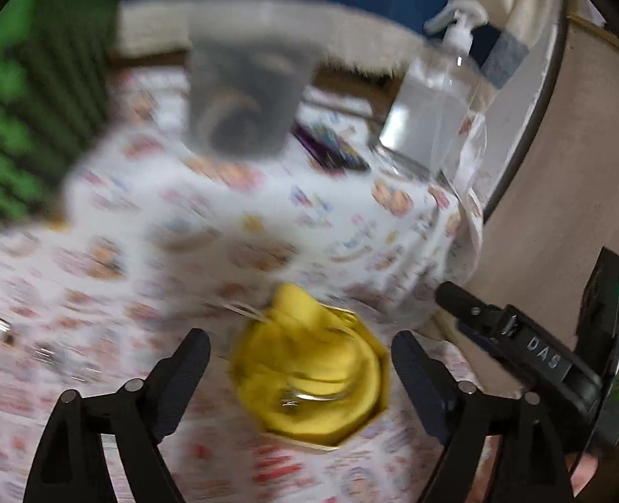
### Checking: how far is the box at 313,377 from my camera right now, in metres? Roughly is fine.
about 0.19m

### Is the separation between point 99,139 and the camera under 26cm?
yes

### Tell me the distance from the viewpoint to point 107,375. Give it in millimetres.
about 144mm

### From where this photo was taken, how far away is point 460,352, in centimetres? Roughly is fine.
about 30cm

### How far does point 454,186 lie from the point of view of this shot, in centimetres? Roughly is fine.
about 24cm

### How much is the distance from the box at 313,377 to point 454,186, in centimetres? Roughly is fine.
about 24cm

